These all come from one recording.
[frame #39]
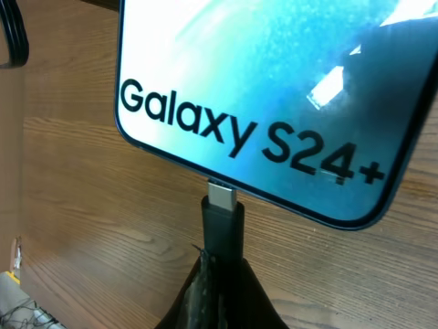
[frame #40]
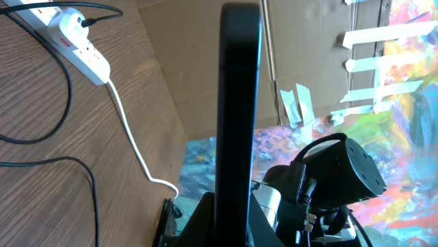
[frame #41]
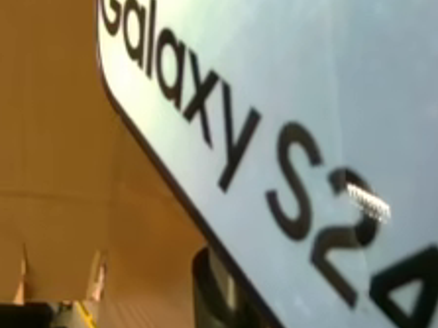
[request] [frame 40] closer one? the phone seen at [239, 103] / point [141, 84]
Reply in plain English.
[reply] The phone seen at [239, 103] is nearer.
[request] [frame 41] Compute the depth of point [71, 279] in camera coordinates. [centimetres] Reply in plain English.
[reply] Around 89.5 centimetres.
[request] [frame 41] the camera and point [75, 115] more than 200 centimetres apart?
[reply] no
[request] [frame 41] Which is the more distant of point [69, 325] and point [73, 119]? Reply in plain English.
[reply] Point [69, 325], by depth.
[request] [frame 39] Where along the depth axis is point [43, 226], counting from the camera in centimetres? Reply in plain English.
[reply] I'd estimate 66.8 centimetres.
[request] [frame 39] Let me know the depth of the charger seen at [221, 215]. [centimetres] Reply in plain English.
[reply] That's 8.4 centimetres.
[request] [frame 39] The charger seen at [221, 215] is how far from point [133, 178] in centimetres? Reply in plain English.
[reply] That's roughly 41.9 centimetres.
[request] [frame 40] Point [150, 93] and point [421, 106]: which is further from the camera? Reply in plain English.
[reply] Point [421, 106], I'd say.
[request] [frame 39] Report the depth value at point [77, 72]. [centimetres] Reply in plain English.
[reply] Around 56.6 centimetres.
